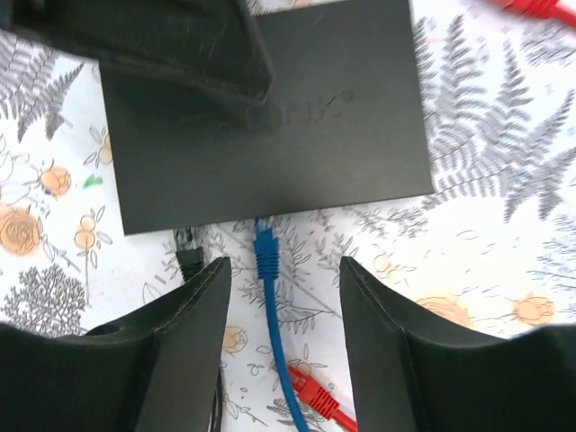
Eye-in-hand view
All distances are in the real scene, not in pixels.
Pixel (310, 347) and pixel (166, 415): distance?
140 mm
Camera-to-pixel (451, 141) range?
193 mm
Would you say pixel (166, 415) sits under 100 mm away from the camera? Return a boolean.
True
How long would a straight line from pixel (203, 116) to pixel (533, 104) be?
176 mm
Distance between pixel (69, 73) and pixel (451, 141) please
224 mm
